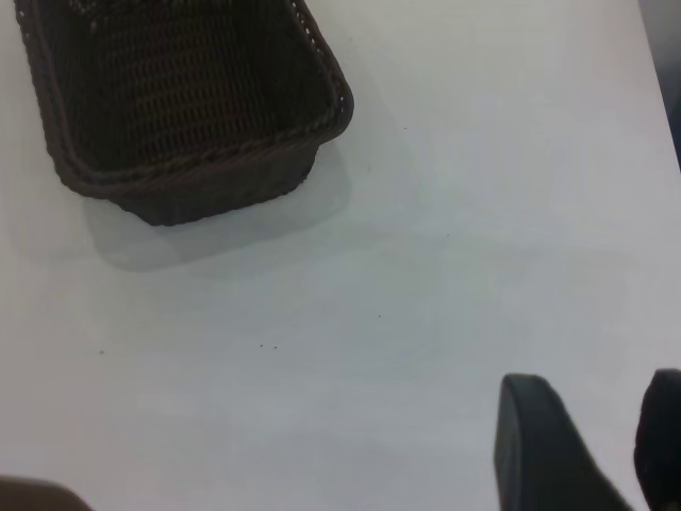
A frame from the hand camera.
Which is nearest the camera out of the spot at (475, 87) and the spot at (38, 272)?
The spot at (38, 272), it seems.
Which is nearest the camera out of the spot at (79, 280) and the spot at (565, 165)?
The spot at (79, 280), it seems.
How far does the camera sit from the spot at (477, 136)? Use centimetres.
I'd say 56.7 cm.
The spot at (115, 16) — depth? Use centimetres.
Close to 58.9 cm.
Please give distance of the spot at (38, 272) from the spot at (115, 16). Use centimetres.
My estimate is 25.7 cm.
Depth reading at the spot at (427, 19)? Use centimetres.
Somewhere near 63.9 cm.
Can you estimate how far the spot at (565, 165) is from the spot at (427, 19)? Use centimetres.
Around 20.6 cm, point to point.
